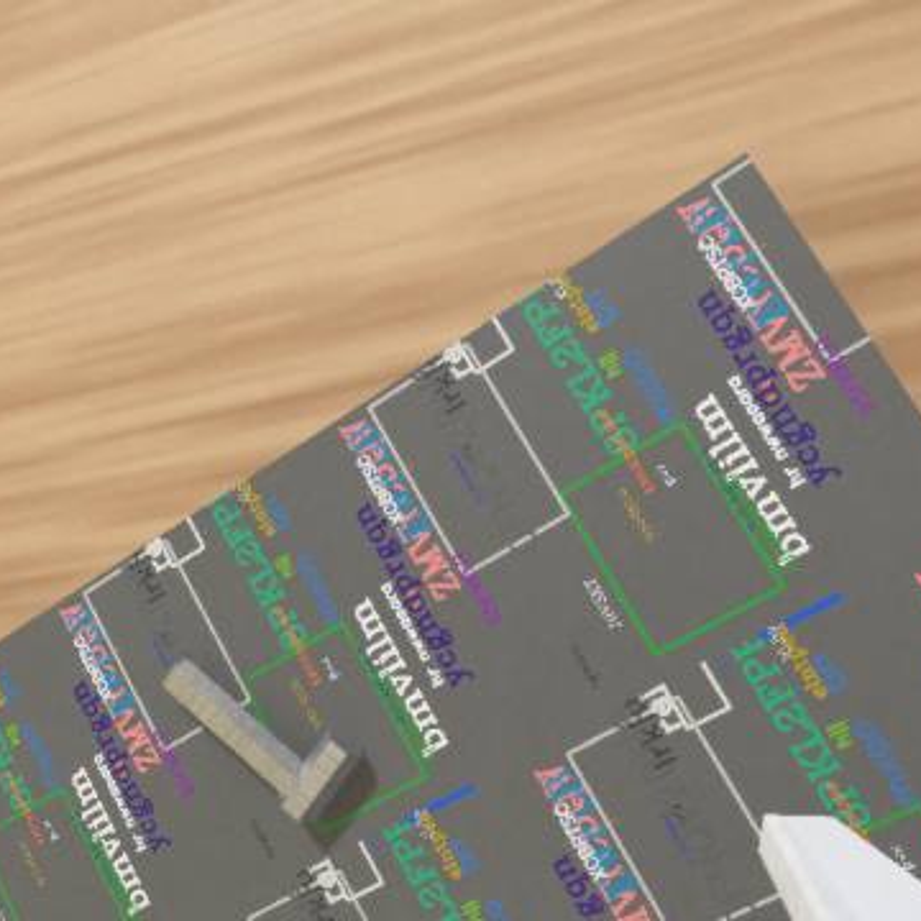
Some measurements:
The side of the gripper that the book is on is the right.
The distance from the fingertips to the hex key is 0.089m.
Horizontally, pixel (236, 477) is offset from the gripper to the left.
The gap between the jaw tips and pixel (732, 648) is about 0.091m.
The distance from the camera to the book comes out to 0.192m.
